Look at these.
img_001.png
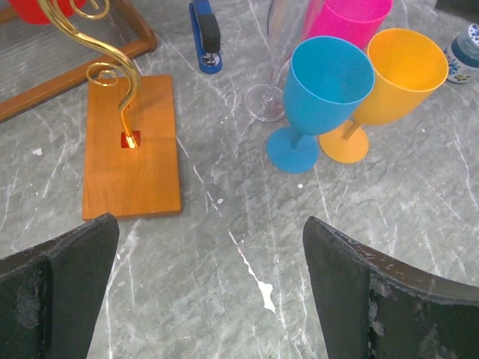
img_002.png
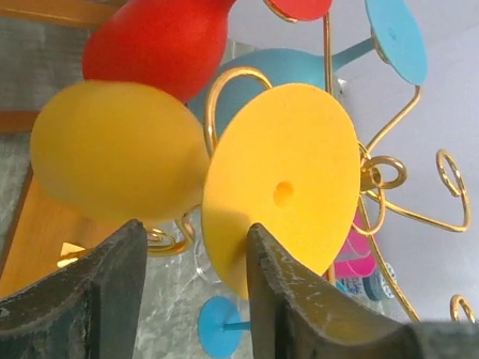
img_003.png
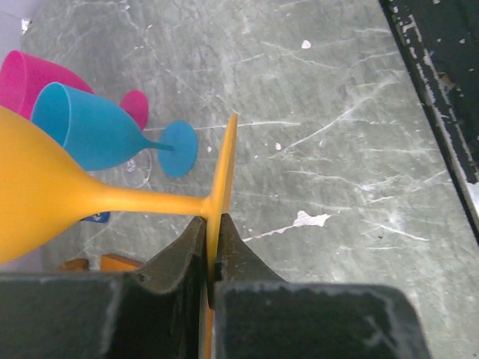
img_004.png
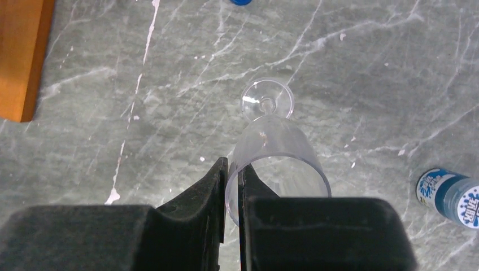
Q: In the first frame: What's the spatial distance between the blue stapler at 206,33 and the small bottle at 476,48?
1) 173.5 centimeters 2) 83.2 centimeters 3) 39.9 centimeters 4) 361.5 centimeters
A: 3
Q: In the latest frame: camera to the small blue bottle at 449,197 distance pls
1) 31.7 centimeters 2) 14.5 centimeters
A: 1
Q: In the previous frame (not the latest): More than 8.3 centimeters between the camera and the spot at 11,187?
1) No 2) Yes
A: 2
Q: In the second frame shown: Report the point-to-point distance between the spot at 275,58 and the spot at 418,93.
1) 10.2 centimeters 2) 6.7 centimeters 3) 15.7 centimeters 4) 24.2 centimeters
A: 1
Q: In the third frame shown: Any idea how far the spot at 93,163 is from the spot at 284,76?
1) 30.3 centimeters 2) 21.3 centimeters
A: 2
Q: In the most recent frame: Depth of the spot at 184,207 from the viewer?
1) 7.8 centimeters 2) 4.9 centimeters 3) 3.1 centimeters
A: 1
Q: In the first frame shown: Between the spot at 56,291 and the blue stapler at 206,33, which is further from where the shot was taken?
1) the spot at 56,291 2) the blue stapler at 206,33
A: 2
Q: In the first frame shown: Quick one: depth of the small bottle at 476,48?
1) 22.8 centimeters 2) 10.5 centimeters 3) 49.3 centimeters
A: 3
